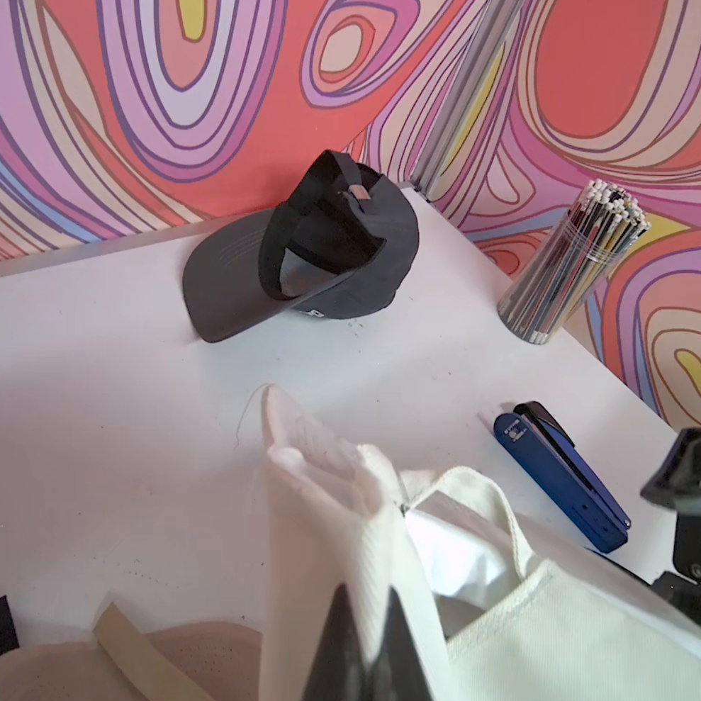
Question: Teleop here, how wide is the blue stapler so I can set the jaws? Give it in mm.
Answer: roughly 51 mm

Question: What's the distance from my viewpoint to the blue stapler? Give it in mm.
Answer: 474 mm.

